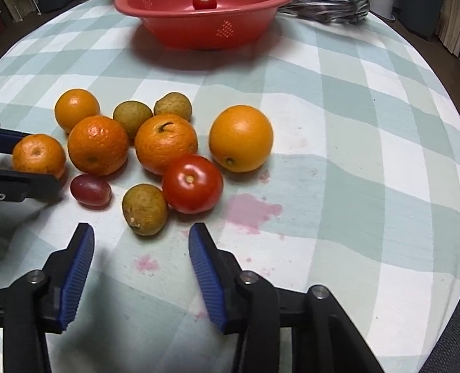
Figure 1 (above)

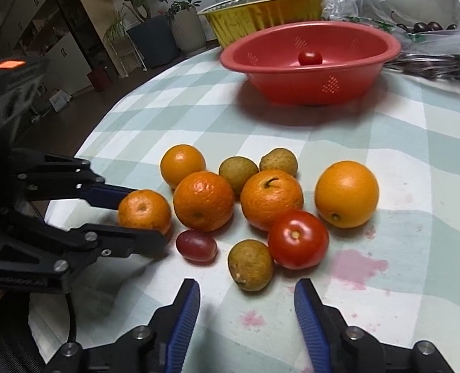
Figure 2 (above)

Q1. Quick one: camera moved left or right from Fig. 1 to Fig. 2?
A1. Left

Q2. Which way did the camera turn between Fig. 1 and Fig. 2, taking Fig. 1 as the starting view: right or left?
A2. Left

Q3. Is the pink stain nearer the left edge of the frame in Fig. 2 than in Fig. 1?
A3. No

